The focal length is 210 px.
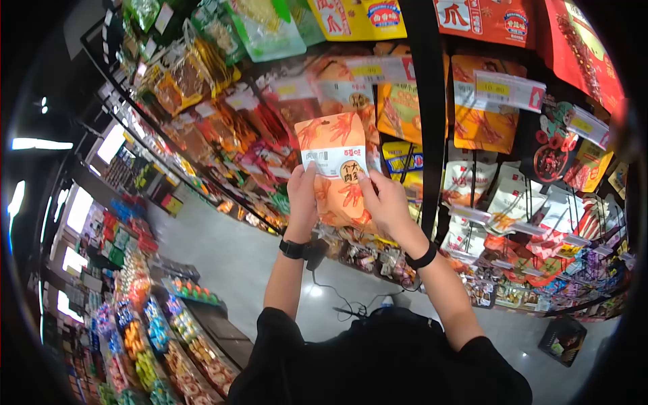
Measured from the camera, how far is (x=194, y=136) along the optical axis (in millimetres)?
871

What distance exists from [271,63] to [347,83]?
266mm

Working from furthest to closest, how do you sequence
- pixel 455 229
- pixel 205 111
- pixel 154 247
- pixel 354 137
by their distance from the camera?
pixel 154 247, pixel 455 229, pixel 205 111, pixel 354 137

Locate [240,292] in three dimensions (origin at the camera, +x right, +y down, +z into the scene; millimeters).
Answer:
(-854, 918, 1804)

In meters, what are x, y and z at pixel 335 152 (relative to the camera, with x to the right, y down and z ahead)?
(0.018, -0.090, 0.379)

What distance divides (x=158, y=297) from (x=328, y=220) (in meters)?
1.830

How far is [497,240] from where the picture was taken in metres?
0.584

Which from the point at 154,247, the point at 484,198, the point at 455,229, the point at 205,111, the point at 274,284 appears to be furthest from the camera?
the point at 154,247

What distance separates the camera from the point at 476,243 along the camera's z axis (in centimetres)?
63.9

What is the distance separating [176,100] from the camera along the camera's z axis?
637 mm

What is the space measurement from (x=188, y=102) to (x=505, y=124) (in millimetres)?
1021

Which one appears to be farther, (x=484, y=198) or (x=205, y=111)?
(x=484, y=198)

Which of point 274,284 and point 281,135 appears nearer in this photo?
point 274,284

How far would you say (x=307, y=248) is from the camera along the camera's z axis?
1.356 ft

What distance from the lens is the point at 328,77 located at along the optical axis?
43.0cm

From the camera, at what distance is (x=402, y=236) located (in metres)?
0.340

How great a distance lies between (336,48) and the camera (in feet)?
1.281

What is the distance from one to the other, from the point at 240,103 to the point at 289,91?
15.2 cm

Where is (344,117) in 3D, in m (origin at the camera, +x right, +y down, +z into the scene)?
(0.033, -0.145, 0.342)

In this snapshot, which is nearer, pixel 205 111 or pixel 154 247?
pixel 205 111

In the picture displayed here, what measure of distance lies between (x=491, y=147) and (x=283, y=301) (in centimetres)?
58.5

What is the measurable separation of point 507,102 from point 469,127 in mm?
205

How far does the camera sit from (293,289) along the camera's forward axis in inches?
16.34
